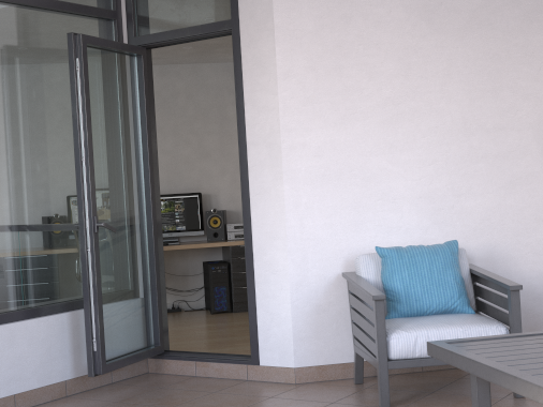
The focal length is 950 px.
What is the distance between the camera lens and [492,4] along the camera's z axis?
5932 mm

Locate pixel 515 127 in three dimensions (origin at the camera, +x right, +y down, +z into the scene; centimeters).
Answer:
(152, -47, 596)

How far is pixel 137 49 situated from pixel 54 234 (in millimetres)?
1311

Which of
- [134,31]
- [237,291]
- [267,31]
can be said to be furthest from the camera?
[237,291]

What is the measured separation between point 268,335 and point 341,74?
164 centimetres

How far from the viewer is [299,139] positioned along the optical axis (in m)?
5.68

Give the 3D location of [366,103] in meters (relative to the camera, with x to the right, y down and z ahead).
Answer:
(0.57, -0.61, 5.76)

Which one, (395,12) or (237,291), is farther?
(237,291)

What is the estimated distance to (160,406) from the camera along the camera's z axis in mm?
5286

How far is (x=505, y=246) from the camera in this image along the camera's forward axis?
5951 millimetres

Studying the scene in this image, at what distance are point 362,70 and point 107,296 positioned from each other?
206cm

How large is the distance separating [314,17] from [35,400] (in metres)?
2.78

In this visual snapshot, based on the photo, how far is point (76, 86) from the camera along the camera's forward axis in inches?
218

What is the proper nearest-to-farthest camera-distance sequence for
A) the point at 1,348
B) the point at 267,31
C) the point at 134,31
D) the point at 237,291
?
the point at 1,348
the point at 267,31
the point at 134,31
the point at 237,291

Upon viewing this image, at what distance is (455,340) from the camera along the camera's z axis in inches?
162

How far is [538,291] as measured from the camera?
600 centimetres

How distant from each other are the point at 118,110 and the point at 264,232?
120cm

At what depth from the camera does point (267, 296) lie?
576 centimetres

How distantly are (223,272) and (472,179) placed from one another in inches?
175

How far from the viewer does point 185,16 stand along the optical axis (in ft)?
19.8

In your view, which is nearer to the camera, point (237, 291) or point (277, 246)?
point (277, 246)

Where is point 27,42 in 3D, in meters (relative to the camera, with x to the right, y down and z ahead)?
(-1.45, -0.96, 5.62)
